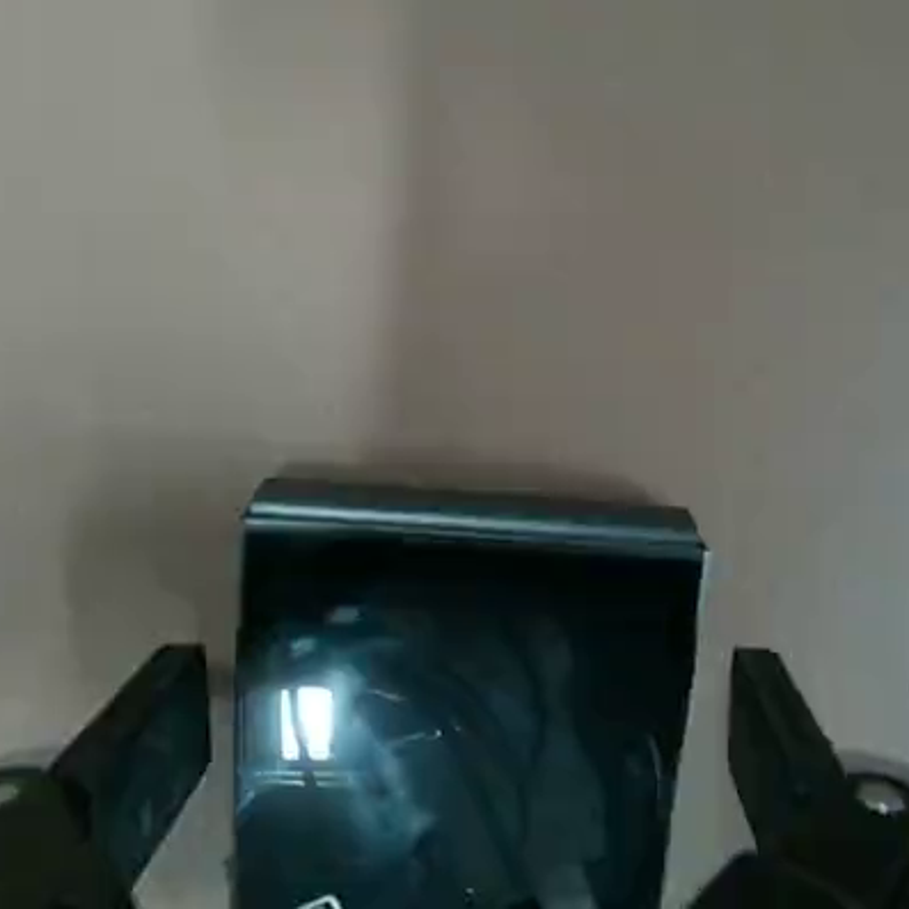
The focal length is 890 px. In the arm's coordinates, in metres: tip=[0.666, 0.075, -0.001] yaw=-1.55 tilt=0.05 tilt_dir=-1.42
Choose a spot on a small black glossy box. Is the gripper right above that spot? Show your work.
Small black glossy box: at (454, 692)
Going straight down, the gripper lands at: (474, 660)
Offset right in the picture ≈ -0.002 m
Offset up in the picture ≈ 0.006 m (as if seen from straight overhead; perspective puts the point's pixel below the landing spot)
Picture right, in the arm's axes = (cos(yaw), sin(yaw)) = (cos(-1.55), sin(-1.55)) = (0.021, -1.000)
Picture up, in the arm's axes = (-sin(yaw), cos(yaw)) = (1.000, 0.021)
Move = offset right × picture right + offset up × picture up = -0.002 × (0.021, -1.000) + 0.006 × (1.000, 0.021) = (0.006, 0.002) m
Goal = tip + move = (0.666, 0.075) + (0.006, 0.002) = (0.672, 0.077) m
Distance to move = √(0.006² + 0.002²) = 0.006 m
Lined up (within 0.02 m)? 0.006 < 0.02, so yes
